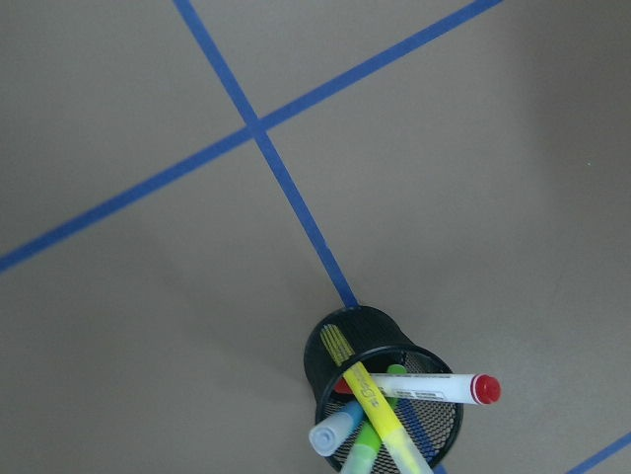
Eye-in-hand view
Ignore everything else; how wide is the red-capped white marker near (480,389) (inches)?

Around 0.5 in across.

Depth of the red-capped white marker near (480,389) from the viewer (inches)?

About 8.7 in.

